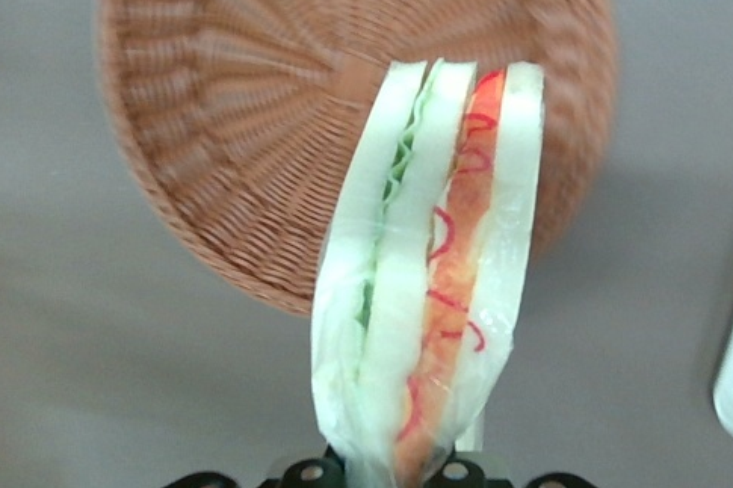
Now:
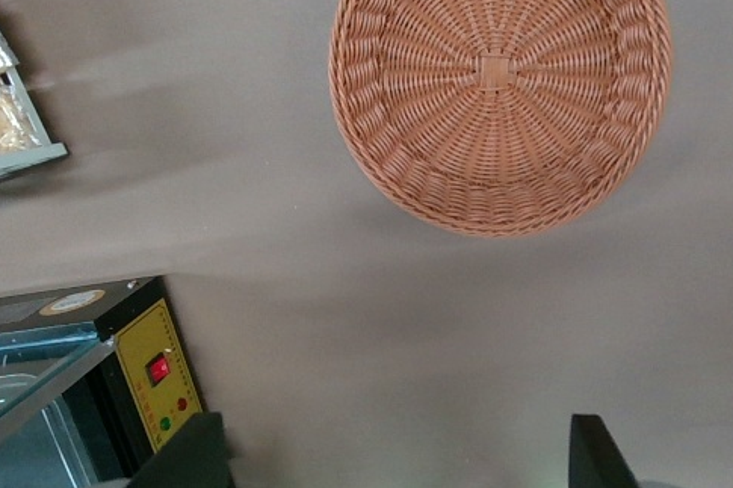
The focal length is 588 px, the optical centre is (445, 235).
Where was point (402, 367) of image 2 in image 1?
[153, 426]
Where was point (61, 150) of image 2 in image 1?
out of view
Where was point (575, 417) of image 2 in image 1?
on the gripper
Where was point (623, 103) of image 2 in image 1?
hidden
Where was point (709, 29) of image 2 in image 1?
[678, 120]
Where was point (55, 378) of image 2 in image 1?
out of view
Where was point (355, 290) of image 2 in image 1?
[112, 310]
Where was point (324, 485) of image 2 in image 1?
out of view
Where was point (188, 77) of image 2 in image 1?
out of view
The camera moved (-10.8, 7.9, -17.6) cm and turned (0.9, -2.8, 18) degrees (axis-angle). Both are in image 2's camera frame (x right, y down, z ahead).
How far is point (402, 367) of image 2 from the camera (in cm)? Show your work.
Match in image 1: (153, 426)
Lens distortion: small
Without the rotation = (153, 426) rotated by (-0.9, 2.8, -18) degrees = (259, 508)
Disparity in x = 259 - 402 = -143 px
Pixels from centre = 259 - 445 = -186 px
Depth = (focal length * move right - pixels from centre * move ahead) / disparity = (588 * (-10.8) - (-186) * (-17.6)) / (-143) = (-6350.4 - 3273.6) / (-143) = -9624 / (-143) = 67.3 cm
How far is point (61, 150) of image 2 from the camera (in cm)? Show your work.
Match in image 1: out of view, so can't triangulate
Estimated depth: about 59.9 cm
